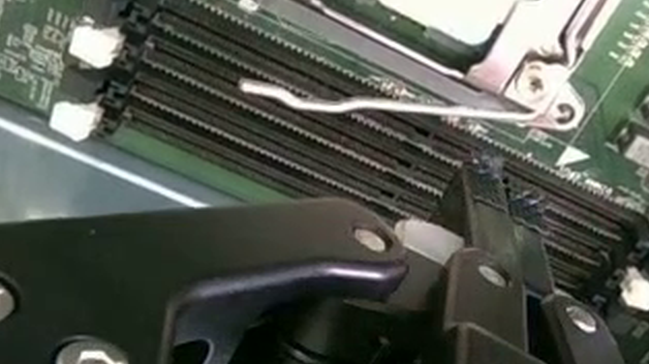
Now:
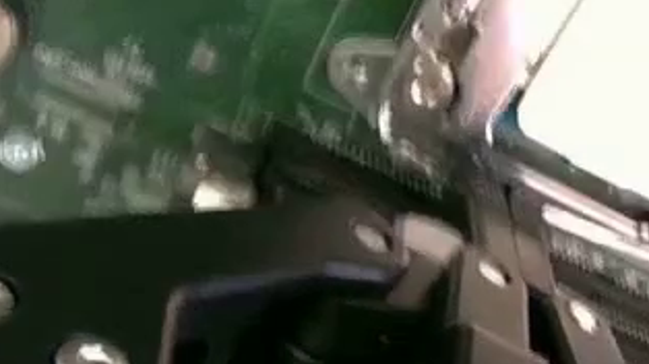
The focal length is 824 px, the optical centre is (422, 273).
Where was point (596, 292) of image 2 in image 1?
[424, 129]
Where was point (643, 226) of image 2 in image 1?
[458, 68]
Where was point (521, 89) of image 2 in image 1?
out of view
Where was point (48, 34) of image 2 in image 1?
out of view
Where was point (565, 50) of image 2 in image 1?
out of view
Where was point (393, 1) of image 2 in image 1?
out of view
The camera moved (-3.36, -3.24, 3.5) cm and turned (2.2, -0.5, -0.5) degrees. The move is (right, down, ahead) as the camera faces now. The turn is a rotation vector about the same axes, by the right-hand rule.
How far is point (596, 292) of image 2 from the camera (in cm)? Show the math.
Same point in image 1: (424, 129)
Lens distortion: small
Corrected for the turn = (424, 129) rotated by (-2.2, 0.5, 0.5) degrees = (432, 161)
Parallax in x = 432 − 596 = -164 px
Pixels from centre = 432 − 422 = 10 px
Depth = (focal length × move right − pixels from centre × move ahead) ÷ parallax = (824 × (-3.36) − 10 × 3.5) ÷ (-164) = (-2768.64 − 35) ÷ (-164) = -2803.64 ÷ (-164) = 17.1 cm
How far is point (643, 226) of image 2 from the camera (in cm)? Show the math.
Same point in image 1: (458, 68)
Lens distortion: small
Corrected for the turn = (458, 68) rotated by (-2.2, 0.5, 0.5) degrees = (466, 102)
Parallax in x = 466 − 643 = -177 px
Pixels from centre = 466 − 422 = 44 px
Depth = (focal length × move right − pixels from centre × move ahead) ÷ parallax = (824 × (-3.36) − 44 × 3.5) ÷ (-177) = (-2768.64 − 154) ÷ (-177) = -2922.64 ÷ (-177) = 16.5 cm
